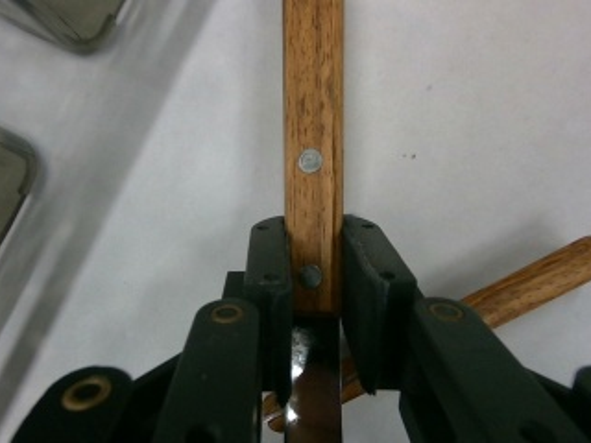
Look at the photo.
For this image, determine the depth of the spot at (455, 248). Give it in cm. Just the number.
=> 11.9
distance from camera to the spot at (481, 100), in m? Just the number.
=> 0.121
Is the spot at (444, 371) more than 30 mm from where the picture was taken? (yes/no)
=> yes
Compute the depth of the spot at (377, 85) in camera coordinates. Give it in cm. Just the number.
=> 12.1
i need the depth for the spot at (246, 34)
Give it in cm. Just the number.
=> 12.2
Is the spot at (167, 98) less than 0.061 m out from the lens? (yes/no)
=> no
